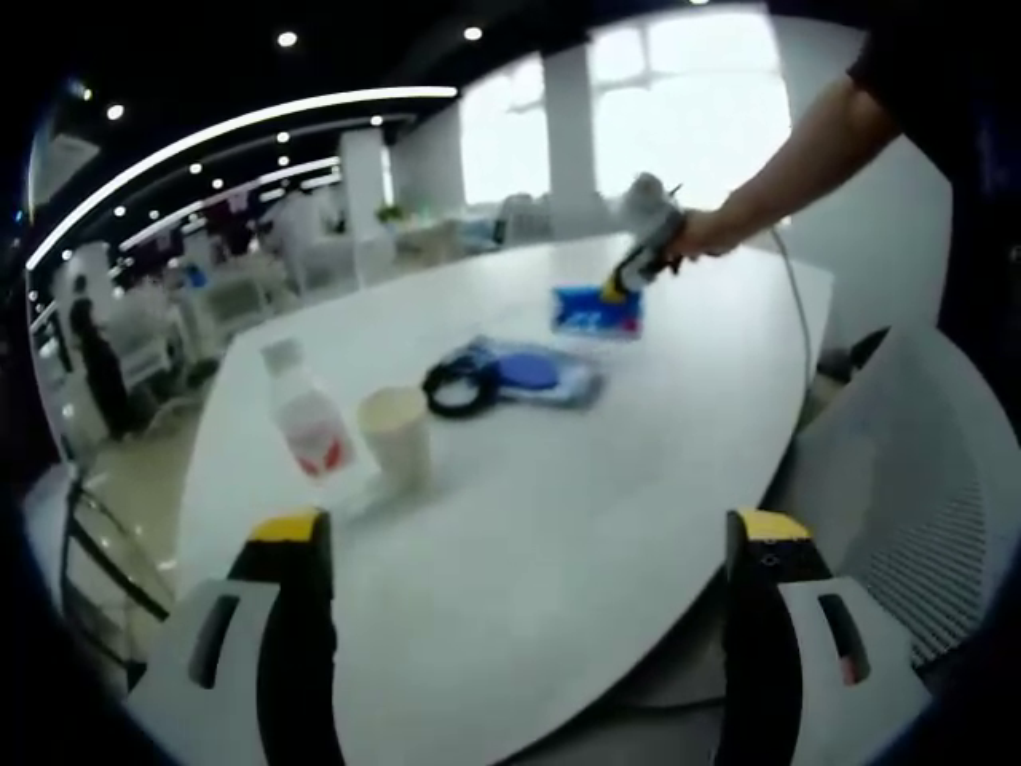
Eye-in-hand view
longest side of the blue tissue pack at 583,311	12.7 centimetres
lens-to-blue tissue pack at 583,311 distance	47.9 centimetres
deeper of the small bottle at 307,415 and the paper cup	the paper cup
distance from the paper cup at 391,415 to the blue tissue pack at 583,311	30.7 centimetres
